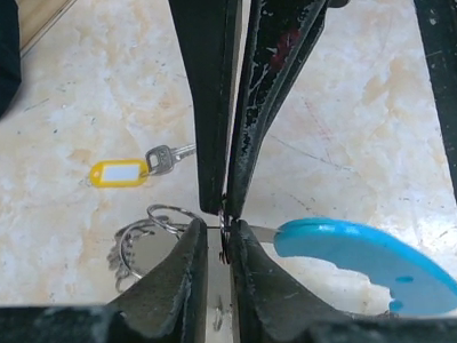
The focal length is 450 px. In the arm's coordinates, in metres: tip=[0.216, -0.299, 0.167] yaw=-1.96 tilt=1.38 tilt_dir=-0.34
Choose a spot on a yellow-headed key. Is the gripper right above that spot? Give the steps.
Yellow-headed key: pixel (120, 172)
Where the gripper would land: (220, 231)
Error right in the image ≈ -0.117 m
Error up in the image ≈ 0.115 m
Image right, in the arm's axes = (cos(yaw), sin(yaw)) = (cos(-1.96), sin(-1.96)) = (-0.379, -0.925)
Image up, in the arm's axes = (-sin(yaw), cos(yaw)) = (0.925, -0.379)
Move = error right * image right + error up * image up = -0.117 * (-0.379, -0.925) + 0.115 * (0.925, -0.379) = (0.151, 0.065) m
Target = tip + move = (0.216, -0.299) + (0.151, 0.065) = (0.367, -0.234) m
Length of the move = sqrt(0.151^2 + 0.065^2) = 0.164 m
Lined up (within 0.02 m)? 0.164 >= 0.02, so no
